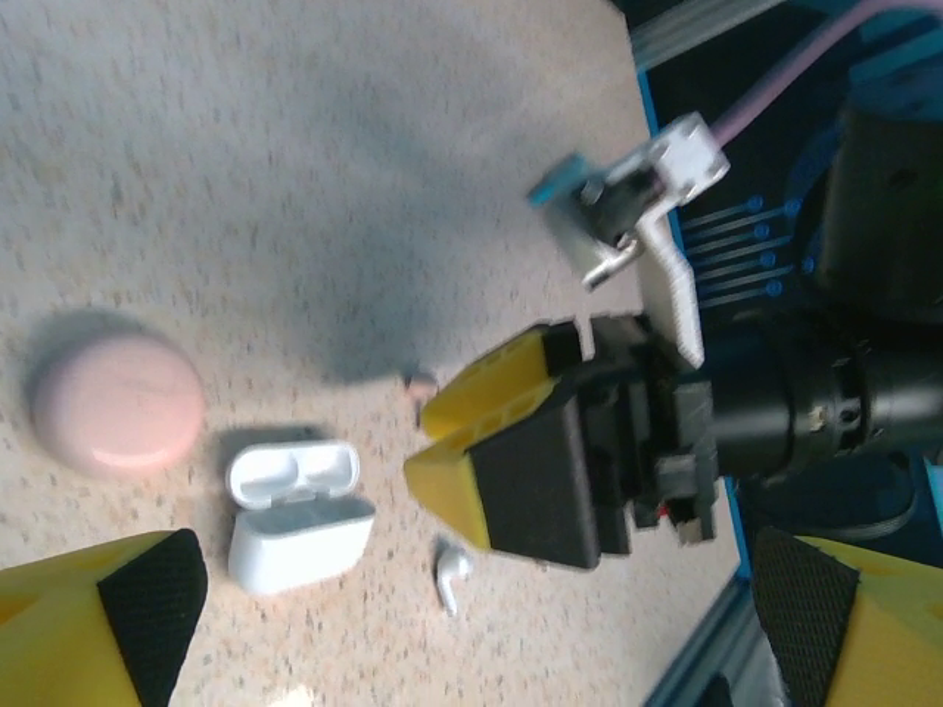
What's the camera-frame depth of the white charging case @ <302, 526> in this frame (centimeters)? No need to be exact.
The white charging case @ <302, 526> is at a depth of 22 cm.

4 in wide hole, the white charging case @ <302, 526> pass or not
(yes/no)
yes

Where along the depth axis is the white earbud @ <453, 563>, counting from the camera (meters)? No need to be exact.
The white earbud @ <453, 563> sits 0.30 m from the camera.

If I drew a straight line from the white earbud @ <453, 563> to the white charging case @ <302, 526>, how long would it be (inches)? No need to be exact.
The real-world distance between the white earbud @ <453, 563> and the white charging case @ <302, 526> is approximately 4 in.

